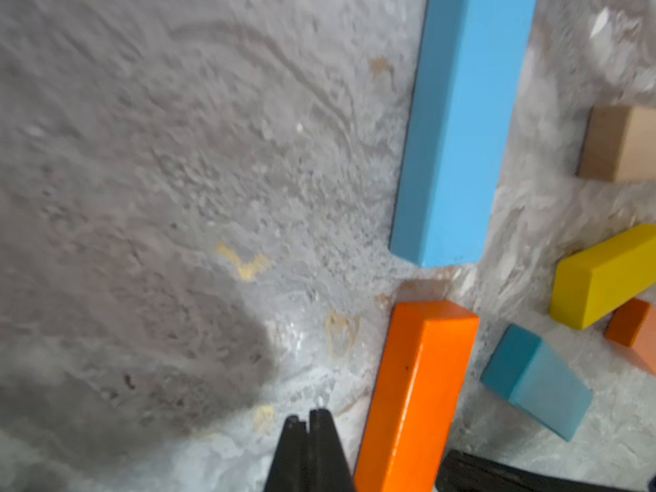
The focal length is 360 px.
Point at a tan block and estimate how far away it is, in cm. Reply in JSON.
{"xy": [644, 142], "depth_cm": 15.3}
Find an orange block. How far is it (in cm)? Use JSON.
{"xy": [431, 334], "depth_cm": 11.1}
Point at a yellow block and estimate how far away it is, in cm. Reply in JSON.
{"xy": [605, 275], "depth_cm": 16.7}
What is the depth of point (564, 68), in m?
0.138
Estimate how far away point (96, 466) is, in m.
0.084
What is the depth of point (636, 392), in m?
0.284
